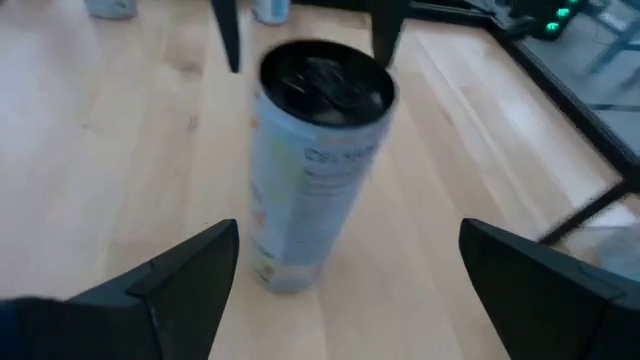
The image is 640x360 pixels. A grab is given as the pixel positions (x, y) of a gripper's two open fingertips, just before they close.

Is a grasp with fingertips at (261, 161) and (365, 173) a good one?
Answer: No

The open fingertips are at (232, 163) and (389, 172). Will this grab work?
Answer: Yes

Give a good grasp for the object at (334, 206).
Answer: [[228, 116], [397, 158]]

